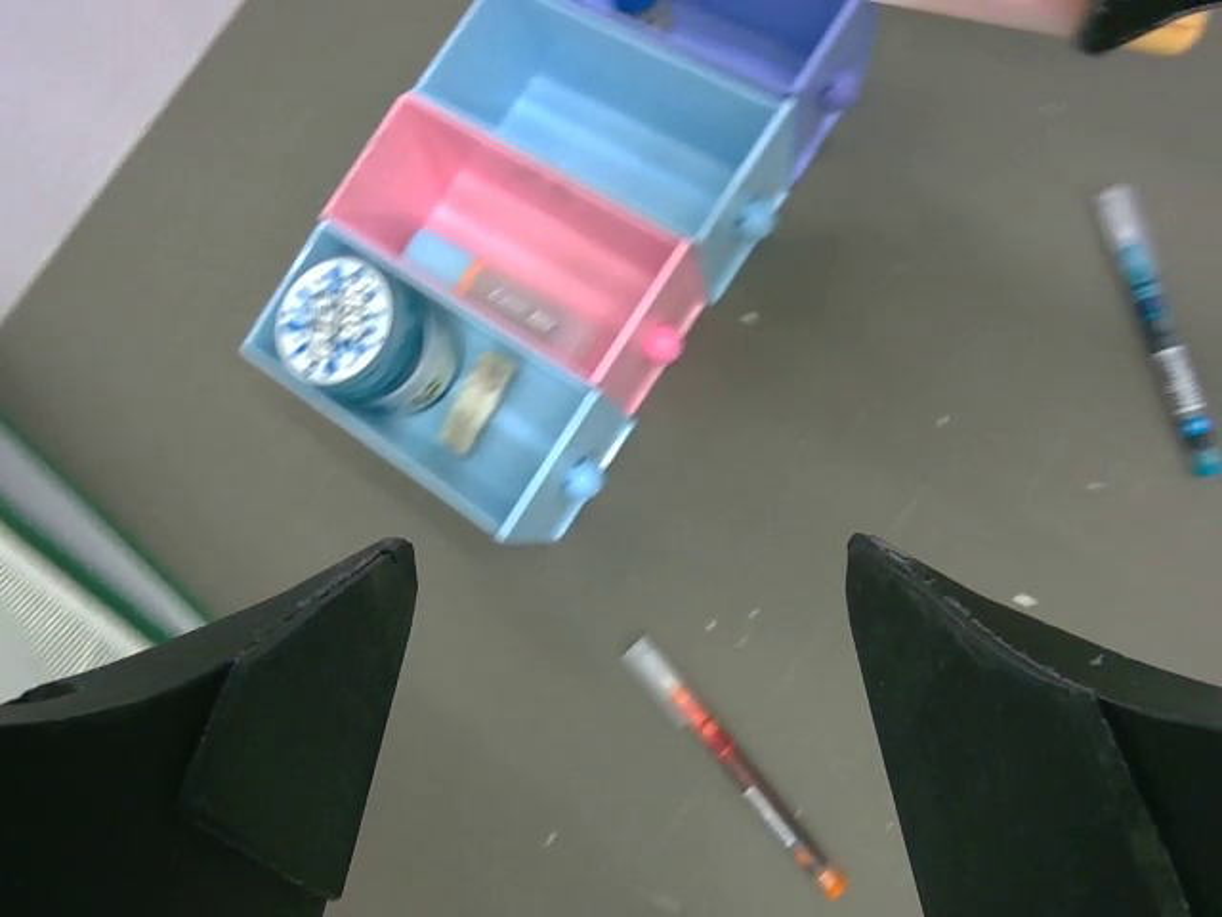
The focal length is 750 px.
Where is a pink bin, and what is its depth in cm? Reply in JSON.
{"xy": [592, 285], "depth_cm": 39.8}
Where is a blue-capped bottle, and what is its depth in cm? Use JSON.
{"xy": [363, 339], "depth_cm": 34.0}
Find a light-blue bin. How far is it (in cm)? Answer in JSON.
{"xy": [548, 402], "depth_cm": 39.2}
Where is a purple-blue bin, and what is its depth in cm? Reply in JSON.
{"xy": [753, 29], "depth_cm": 40.2}
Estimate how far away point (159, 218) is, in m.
0.47
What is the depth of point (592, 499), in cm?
38.7
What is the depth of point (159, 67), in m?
0.47
